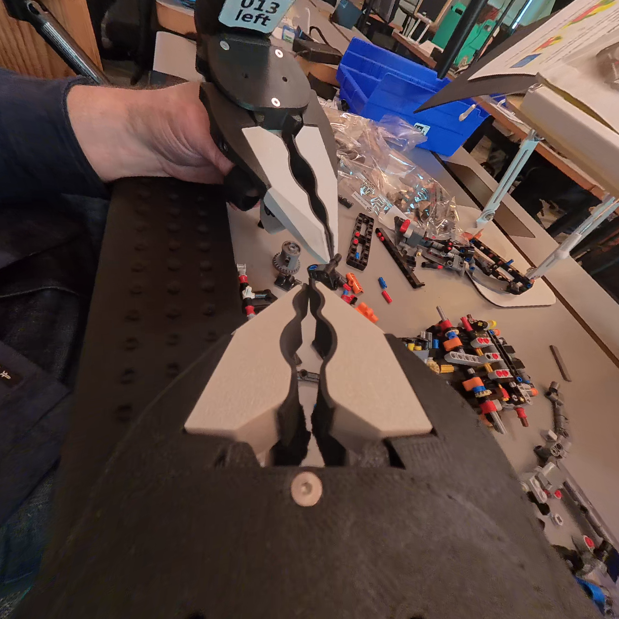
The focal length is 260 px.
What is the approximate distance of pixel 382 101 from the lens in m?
0.506

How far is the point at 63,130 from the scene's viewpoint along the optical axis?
213 millimetres

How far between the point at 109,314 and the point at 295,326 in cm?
14.4

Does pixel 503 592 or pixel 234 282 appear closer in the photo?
pixel 503 592

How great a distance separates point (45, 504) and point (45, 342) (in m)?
0.133

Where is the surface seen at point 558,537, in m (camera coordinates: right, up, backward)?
(0.193, -0.177, -0.201)

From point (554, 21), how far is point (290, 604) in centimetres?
74.0

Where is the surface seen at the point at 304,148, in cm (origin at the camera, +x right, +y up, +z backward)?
(-0.4, 11.4, -18.4)

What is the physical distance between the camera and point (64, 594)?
0.039 m

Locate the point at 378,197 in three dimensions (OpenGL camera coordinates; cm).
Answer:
(9.2, 15.0, -34.9)

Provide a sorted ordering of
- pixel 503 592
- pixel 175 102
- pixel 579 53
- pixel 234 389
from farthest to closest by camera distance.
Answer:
pixel 579 53
pixel 175 102
pixel 234 389
pixel 503 592

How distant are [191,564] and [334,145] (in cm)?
23.0

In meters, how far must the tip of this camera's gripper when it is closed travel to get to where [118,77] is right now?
2.062

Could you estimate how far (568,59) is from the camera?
0.313 metres

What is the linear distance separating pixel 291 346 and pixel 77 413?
0.428ft

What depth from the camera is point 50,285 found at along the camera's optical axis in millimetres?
251

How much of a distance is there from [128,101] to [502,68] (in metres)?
0.527

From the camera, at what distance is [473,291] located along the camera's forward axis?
0.354 m

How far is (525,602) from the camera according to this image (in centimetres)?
3.8

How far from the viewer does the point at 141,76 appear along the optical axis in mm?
1488

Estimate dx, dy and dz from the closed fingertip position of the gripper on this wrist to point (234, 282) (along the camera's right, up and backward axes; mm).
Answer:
(-63, 7, -64)

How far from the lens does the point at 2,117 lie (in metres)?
0.203

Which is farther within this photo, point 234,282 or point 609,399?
point 609,399

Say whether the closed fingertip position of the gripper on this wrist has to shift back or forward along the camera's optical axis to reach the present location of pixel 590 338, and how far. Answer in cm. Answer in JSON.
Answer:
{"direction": "forward", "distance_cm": 22.8}

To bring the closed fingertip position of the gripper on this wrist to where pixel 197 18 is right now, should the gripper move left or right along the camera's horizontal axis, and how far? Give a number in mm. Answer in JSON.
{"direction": "left", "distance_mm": 73}

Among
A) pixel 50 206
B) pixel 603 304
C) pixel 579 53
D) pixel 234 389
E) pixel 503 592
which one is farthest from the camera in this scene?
pixel 603 304

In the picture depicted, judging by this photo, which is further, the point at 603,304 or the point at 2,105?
the point at 603,304
